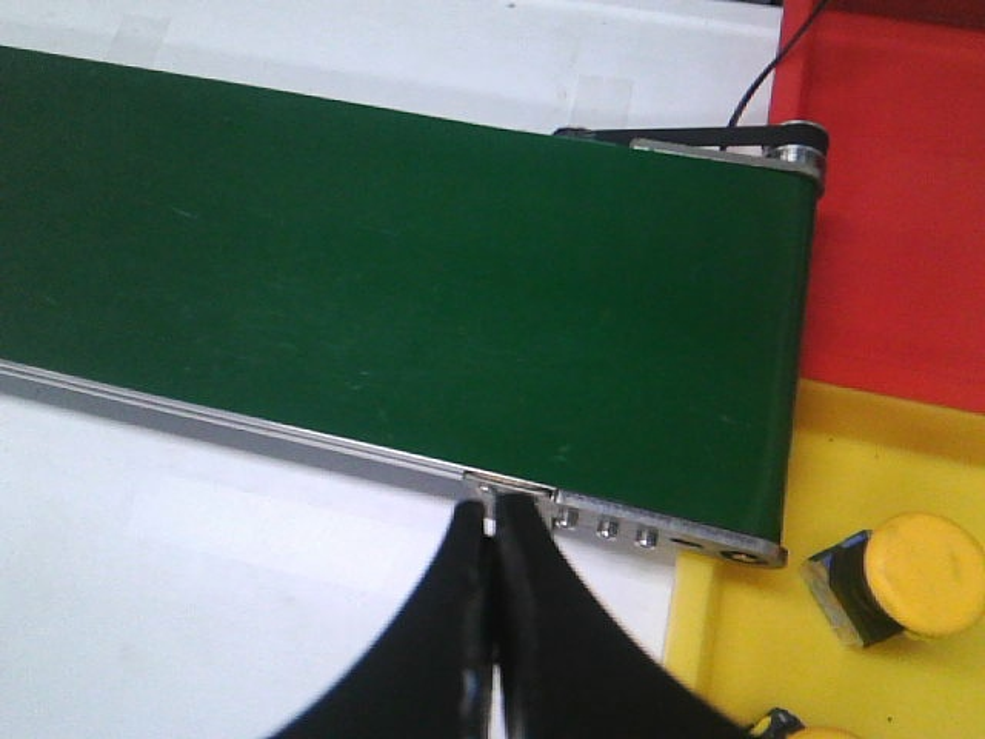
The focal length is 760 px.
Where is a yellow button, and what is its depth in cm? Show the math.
Position in the image: (925, 562)
Opposite edges: (924, 513), (924, 635)
Apparent size = 635 - 513 = 122 px
Physical size: about 3.8 cm
Distance from the camera = focal length * physical size / apparent size = 760 * 3.8 / 122 = 23.7 cm
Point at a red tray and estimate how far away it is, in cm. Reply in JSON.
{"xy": [894, 83], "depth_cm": 40.6}
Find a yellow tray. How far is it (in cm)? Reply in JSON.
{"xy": [878, 458], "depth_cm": 33.1}
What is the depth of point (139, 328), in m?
0.30
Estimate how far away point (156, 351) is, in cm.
29.8
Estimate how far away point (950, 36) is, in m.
0.41
